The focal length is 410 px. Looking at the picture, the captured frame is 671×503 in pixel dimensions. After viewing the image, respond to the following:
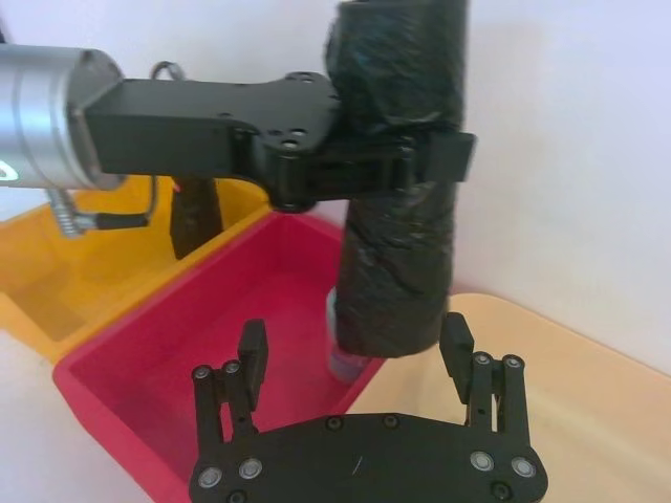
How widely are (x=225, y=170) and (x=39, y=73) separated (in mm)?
69

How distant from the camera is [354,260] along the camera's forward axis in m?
0.196

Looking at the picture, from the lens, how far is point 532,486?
9.7 cm

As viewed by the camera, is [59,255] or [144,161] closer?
[144,161]

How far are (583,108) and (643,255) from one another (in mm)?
98

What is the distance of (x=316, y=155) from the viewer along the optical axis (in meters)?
0.138

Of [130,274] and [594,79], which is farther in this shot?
[130,274]

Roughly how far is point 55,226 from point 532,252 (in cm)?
42.5

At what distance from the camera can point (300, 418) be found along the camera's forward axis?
0.317m

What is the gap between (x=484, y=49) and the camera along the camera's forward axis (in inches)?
9.68

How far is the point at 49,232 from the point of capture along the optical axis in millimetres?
391

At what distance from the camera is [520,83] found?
243mm

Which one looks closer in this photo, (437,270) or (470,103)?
(437,270)

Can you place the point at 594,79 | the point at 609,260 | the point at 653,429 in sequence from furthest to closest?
the point at 653,429 > the point at 609,260 > the point at 594,79

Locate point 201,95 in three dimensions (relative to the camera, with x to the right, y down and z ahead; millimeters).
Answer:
(-55, -63, 165)

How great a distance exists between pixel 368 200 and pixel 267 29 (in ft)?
0.781

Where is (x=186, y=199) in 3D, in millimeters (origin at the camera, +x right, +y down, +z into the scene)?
(-143, -49, 388)

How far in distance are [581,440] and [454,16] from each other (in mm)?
328

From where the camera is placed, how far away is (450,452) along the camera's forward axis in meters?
0.105

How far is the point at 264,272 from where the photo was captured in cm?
41.8

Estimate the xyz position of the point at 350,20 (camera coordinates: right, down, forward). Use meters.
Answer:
(0.004, -0.077, 0.137)

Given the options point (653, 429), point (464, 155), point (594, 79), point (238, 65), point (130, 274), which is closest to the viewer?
point (464, 155)

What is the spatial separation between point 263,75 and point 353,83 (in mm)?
251
